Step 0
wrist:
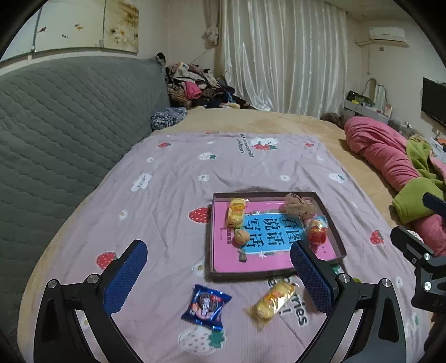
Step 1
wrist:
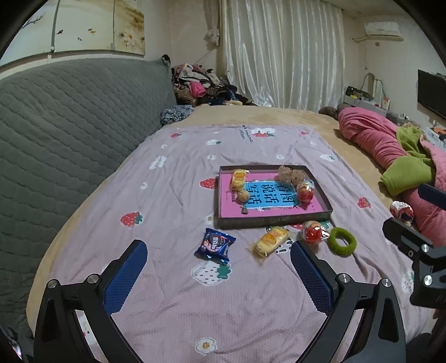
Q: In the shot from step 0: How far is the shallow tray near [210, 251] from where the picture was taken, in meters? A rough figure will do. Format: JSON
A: {"value_m": 0.33}
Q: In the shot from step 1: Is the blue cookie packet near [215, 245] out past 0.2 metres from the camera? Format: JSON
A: {"value": true}
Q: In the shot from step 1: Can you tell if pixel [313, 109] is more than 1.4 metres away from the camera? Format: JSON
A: {"value": true}
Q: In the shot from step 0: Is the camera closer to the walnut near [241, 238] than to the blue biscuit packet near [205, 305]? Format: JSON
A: {"value": false}
